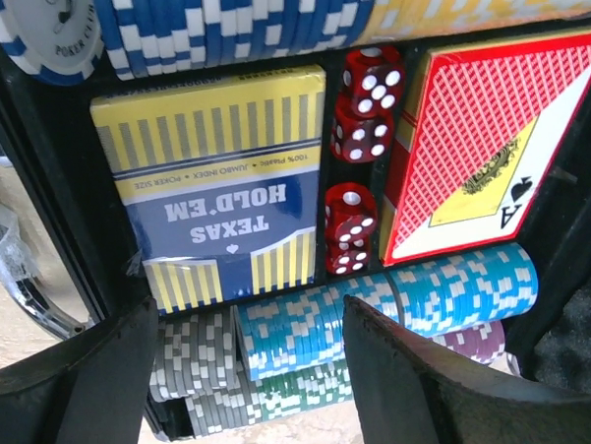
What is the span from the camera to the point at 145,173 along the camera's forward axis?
0.123 meters

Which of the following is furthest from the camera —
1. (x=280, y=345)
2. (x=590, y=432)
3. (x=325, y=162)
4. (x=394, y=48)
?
(x=280, y=345)

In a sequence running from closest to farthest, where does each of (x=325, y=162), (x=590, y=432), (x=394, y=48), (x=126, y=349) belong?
(x=590, y=432)
(x=126, y=349)
(x=394, y=48)
(x=325, y=162)

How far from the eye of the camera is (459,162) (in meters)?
0.161

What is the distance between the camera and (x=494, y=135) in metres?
0.157

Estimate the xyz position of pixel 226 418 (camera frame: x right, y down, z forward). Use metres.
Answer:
(-0.033, 0.095, 0.200)

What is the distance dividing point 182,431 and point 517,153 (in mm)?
206

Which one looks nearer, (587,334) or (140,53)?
(140,53)

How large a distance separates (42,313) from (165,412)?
0.076 m

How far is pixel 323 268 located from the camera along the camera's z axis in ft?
0.609

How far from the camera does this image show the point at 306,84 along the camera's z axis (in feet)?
0.399

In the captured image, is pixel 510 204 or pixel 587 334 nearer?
pixel 510 204

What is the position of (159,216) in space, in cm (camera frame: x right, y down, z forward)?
(-4.4, -0.2, 13.5)

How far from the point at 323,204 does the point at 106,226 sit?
8.0 centimetres

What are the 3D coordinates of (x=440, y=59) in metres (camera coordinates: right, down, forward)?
(0.042, -0.047, 0.130)

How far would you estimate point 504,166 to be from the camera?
170 mm

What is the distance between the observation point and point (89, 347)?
0.290 feet

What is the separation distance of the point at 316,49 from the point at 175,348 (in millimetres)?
123

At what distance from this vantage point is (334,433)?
37.4 centimetres

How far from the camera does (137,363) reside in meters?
0.112

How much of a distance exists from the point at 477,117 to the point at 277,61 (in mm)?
73

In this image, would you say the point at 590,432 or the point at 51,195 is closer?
the point at 590,432

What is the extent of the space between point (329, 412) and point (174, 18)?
32.9cm
